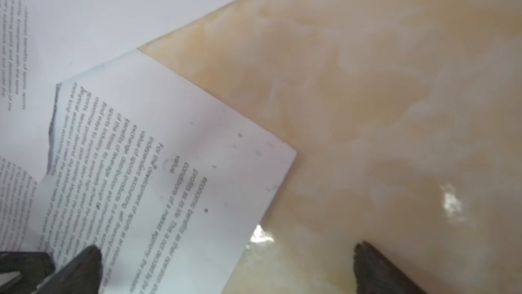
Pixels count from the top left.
The left-right offset of the sheet at (161, 184) with respect to the end effector is 3.1 centimetres left.
Moving straight along its axis, the tool tip reaches the level of the sheet at (161, 184) after 3.7 centimetres.
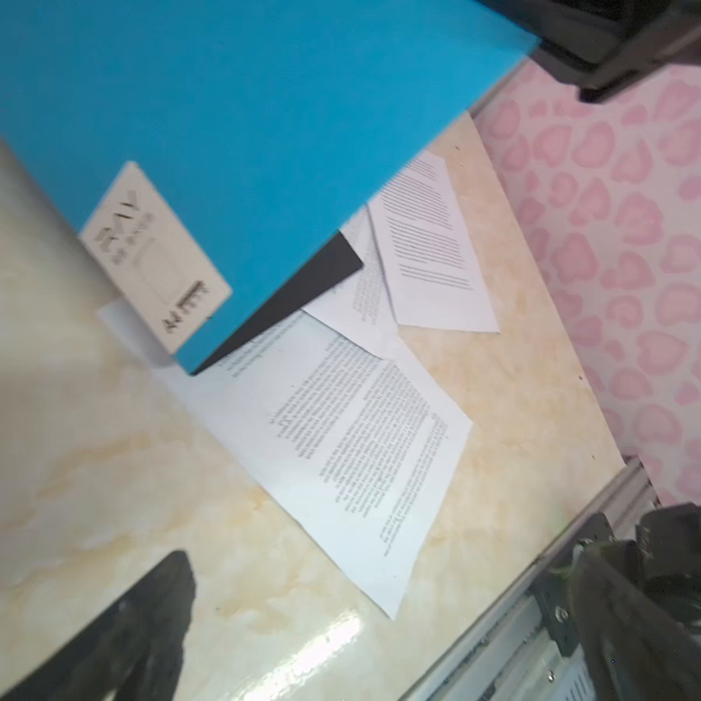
The left-right offset of the sheet at (340, 424) with respect to the end effector is 2.9 centimetres left.
Moving straight along its axis, the tool tip reaches the level of the white label at (137, 239) after 14.6 centimetres.
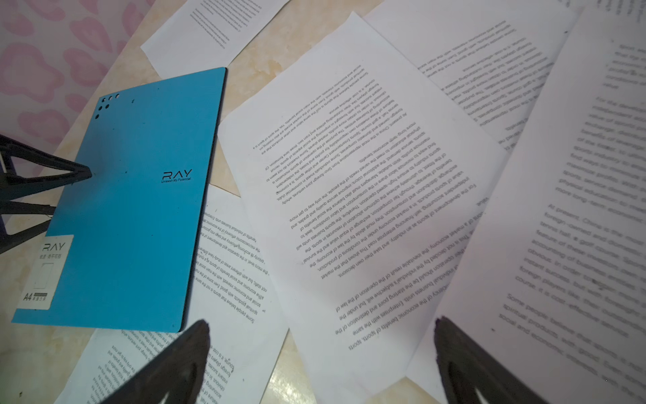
The left-right offset of the sheet at (366, 169) with respect to the end effector is 4.4 centimetres right.
Moving straight along its axis, the tool tip reaches the level of the sheet at (366, 169) after 13.3 centimetres.
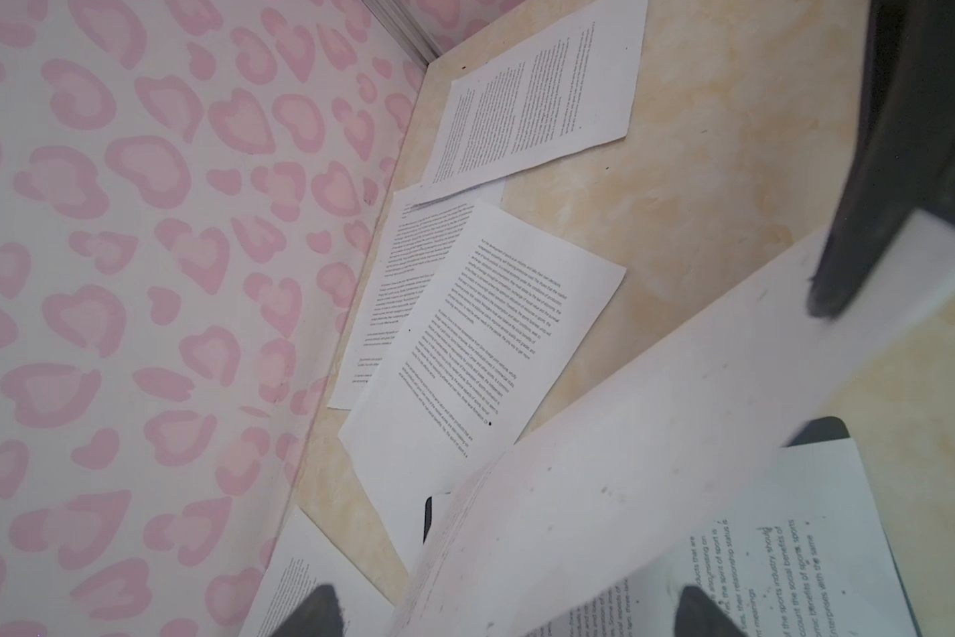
The left-right offset of the sheet at (517, 294) with respect to the end effector is 1.8 centimetres right.
Moving straight along its axis, the tool tip reaches the level of the sheet at (517, 294) after 33.8 centimetres.
